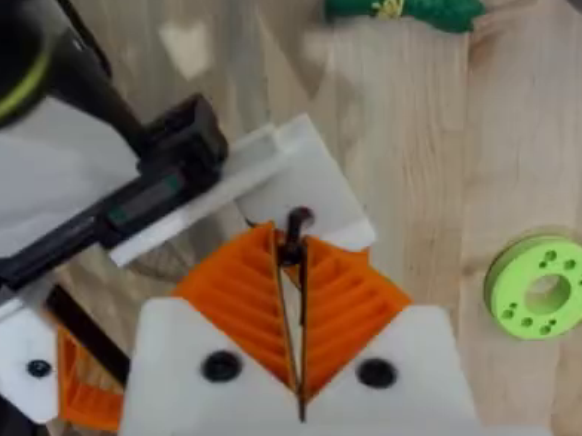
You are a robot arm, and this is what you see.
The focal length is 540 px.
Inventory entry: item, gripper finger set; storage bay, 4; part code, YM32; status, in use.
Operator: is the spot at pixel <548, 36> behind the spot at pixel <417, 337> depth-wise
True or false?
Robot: True.
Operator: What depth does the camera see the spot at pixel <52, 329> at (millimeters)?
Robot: Roughly 222 mm.
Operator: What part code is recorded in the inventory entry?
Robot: YM32
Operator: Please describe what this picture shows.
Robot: A gripper with orange ribbed fingers and white mounts holds a small dark item above a light wooden surface, with a second similar gripper, a black device and a few other objects nearby.
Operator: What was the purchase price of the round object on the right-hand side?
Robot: The photo cannot show that.
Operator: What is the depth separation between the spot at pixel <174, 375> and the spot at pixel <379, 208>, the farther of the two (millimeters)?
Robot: Roughly 272 mm.
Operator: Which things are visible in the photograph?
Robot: Orange and white gripper parts, a black device, white pieces, a lime-green disc, a dark green object and a wooden surface are visible.
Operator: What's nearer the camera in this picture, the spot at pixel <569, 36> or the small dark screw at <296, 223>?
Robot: The small dark screw at <296, 223>.
